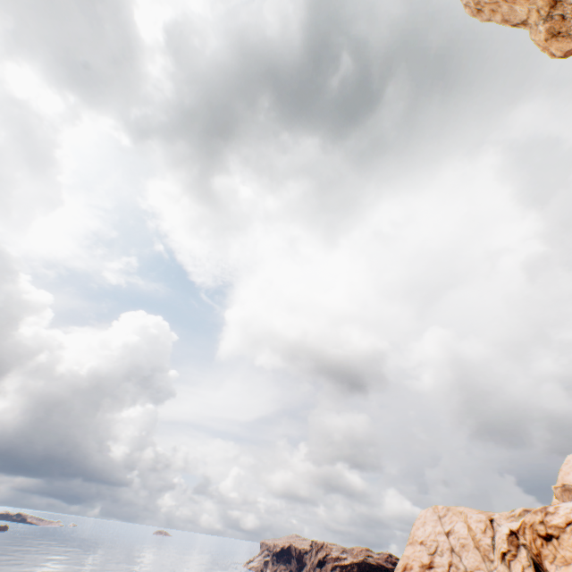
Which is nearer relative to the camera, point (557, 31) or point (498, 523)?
point (557, 31)

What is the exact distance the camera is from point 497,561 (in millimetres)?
52688

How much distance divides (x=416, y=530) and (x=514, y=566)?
113 ft

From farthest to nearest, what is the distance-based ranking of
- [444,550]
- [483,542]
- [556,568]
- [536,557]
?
[444,550] → [483,542] → [536,557] → [556,568]

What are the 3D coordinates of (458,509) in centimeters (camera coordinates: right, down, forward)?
(4546, 5886, 7519)

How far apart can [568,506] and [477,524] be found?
96.6 feet

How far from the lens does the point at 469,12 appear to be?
1791 centimetres

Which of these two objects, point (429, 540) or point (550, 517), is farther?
point (429, 540)

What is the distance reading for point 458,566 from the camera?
65938 millimetres

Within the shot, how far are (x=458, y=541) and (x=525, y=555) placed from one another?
2497cm

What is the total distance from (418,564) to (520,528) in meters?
36.1

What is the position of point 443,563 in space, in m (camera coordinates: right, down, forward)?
(37.68, 66.28, 68.31)

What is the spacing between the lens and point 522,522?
4866 cm

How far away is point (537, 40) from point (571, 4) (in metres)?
3.09

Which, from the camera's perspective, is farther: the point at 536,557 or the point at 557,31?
the point at 536,557

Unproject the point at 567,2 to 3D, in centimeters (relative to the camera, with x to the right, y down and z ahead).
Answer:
(1258, -1270, 1280)

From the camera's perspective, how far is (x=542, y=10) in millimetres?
14016

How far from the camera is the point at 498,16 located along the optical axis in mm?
16594

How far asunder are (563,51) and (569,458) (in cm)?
9045

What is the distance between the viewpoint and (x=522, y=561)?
48.9 m

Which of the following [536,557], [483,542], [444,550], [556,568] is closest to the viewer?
[556,568]

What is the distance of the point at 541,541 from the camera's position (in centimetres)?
4588

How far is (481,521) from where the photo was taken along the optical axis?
66750 millimetres
